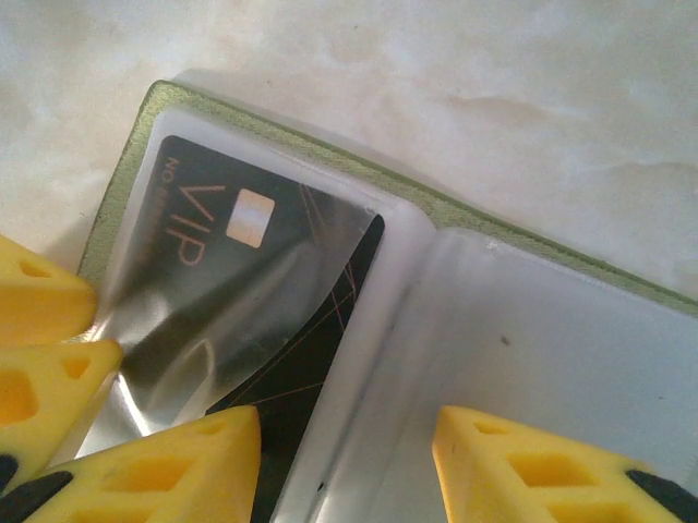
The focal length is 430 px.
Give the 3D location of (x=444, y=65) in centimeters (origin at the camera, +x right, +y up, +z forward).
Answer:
(2.2, 4.6, 9.8)

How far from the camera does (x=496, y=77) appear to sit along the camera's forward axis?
0.10 meters

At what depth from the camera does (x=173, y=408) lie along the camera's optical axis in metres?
0.10

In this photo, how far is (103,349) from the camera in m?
0.09

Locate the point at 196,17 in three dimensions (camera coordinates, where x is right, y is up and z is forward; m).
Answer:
(-0.037, 0.060, 0.103)

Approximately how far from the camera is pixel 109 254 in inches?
4.19

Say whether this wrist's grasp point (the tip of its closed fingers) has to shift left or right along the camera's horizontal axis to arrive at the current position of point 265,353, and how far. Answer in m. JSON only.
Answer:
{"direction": "left", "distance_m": 0.019}

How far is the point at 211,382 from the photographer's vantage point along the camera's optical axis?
0.10 metres

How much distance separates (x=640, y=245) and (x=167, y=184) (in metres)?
0.11

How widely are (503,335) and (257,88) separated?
8.0 cm

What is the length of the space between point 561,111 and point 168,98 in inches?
3.64

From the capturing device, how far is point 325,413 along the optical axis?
0.300 feet

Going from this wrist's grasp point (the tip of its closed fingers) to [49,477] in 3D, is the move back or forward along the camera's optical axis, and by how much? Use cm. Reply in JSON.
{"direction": "back", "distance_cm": 3.1}

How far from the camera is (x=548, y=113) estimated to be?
96 mm

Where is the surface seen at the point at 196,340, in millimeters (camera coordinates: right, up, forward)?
(-35, -17, 97)

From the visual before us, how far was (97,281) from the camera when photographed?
0.11 metres

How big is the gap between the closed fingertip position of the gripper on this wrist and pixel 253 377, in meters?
0.02

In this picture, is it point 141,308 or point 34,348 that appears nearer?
point 34,348

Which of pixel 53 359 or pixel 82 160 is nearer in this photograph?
pixel 53 359

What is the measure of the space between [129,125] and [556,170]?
0.10 metres

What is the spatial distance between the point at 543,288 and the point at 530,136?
0.113 feet

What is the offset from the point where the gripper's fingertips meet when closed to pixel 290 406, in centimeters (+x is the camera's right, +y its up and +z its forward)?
(-1.3, 0.4, 0.1)

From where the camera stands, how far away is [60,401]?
0.243 ft

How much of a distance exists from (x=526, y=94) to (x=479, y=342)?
5.7cm
